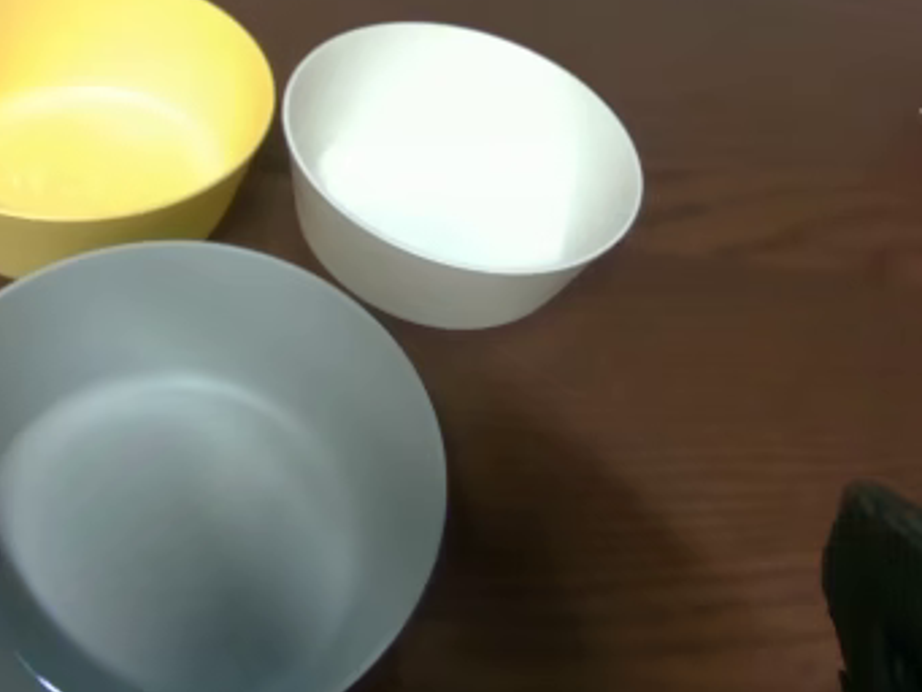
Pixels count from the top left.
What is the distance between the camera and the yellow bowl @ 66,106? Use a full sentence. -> The scene depth at the yellow bowl @ 66,106 is 31.6 centimeters.
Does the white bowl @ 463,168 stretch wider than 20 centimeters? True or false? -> false
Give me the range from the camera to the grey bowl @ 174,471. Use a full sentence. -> From the viewpoint of this photo, the grey bowl @ 174,471 is 23.3 centimeters away.
